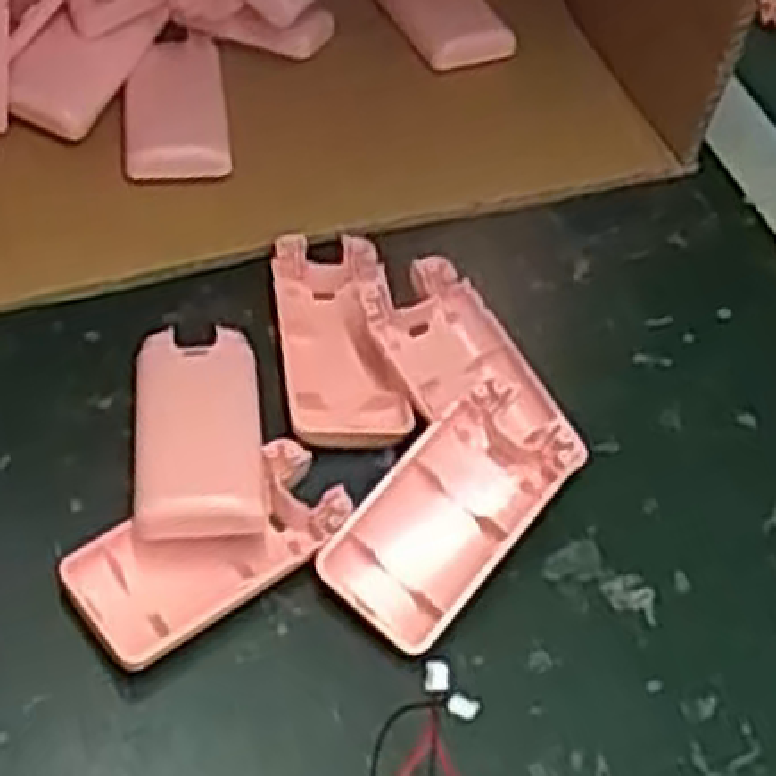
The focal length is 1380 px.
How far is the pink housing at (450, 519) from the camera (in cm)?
47.4
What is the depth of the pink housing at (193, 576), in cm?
46.6
